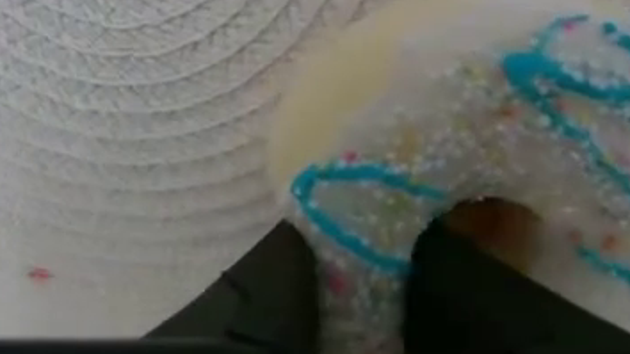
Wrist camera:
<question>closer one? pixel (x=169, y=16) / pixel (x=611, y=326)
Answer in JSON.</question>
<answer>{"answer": "pixel (x=611, y=326)"}</answer>
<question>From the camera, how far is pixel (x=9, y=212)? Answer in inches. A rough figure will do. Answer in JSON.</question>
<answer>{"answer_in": 5}</answer>
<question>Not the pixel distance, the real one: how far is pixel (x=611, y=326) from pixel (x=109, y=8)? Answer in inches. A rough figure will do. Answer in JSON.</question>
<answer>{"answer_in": 4}</answer>
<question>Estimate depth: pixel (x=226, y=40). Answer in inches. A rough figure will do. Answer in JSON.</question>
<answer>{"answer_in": 4}</answer>
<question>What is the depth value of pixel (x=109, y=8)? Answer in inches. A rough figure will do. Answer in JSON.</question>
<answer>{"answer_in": 4}</answer>
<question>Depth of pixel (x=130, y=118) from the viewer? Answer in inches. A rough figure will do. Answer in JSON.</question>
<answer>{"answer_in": 5}</answer>
